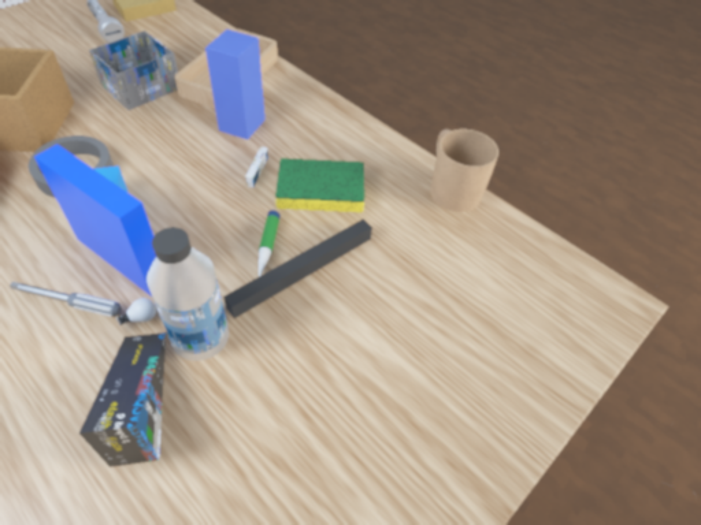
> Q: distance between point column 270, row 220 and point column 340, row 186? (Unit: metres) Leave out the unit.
0.102
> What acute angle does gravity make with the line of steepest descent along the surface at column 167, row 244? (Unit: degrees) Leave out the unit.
90
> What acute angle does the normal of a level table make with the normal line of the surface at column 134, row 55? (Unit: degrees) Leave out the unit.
90
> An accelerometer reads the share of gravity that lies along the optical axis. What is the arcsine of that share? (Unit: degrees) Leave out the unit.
51
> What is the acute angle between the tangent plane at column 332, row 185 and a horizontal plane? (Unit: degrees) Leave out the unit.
0
